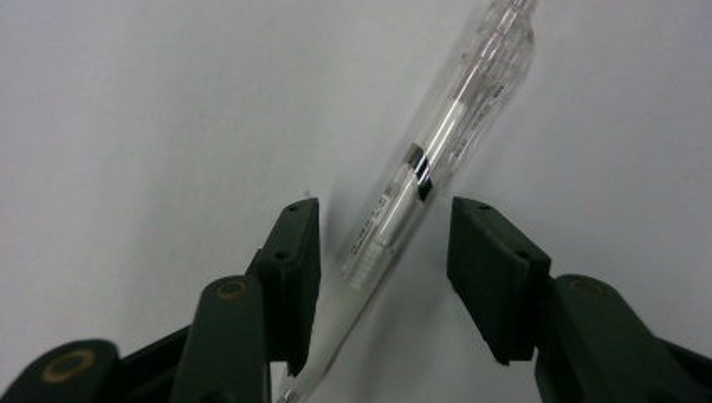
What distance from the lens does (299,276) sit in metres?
0.070

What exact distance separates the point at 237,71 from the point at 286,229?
6.2 cm

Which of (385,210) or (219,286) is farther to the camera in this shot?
(385,210)

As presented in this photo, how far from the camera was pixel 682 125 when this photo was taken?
0.314 feet

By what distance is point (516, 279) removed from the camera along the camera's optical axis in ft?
0.216

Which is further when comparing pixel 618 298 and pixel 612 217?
pixel 612 217

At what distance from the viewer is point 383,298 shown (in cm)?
11.2

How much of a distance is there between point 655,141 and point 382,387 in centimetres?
10.5

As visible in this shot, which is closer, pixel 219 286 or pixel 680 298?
pixel 219 286

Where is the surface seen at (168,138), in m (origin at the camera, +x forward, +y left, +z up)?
(0.121, 0.062, 0.021)

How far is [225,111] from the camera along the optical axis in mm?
117

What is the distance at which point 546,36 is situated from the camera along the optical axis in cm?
10.0

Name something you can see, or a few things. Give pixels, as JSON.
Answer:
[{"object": "clear pen", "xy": [437, 143]}]

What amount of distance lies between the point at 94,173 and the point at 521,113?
141mm

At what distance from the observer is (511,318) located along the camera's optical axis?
0.067 m

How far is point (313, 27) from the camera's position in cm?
11.0

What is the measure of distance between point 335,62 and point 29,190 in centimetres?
12.1

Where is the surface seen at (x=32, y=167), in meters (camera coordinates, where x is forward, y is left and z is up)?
(0.131, 0.116, 0.012)
